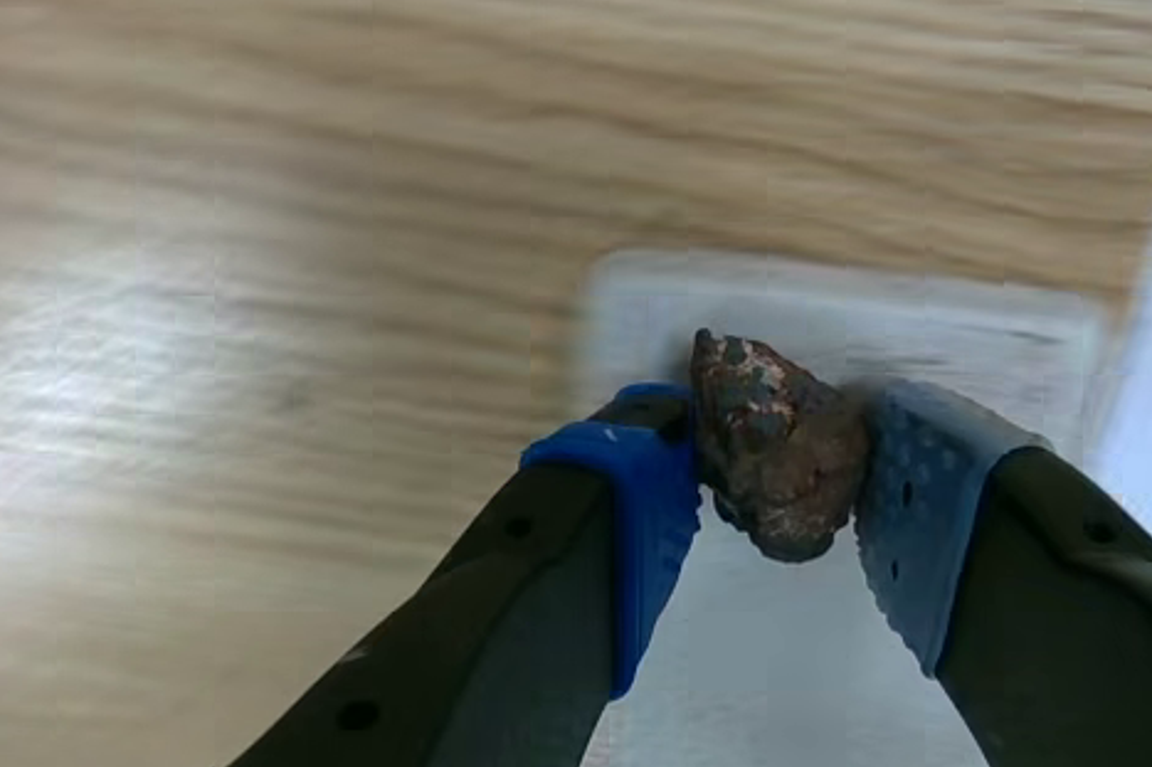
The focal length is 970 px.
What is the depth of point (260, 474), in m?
0.141
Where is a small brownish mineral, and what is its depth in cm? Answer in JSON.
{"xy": [778, 437], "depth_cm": 12.7}
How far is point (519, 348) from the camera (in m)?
0.128
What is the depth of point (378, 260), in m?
0.124
